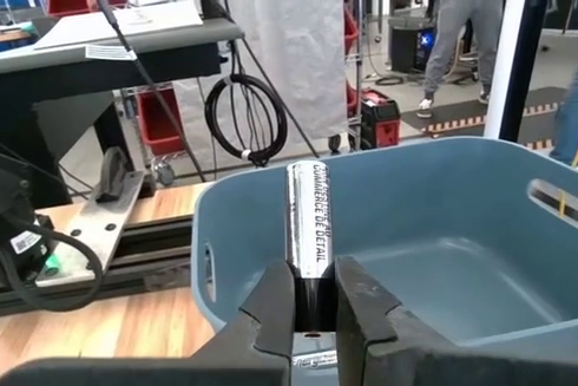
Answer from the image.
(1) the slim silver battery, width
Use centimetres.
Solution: 1.3 cm
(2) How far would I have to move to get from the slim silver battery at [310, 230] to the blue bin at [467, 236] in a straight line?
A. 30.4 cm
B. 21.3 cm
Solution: B
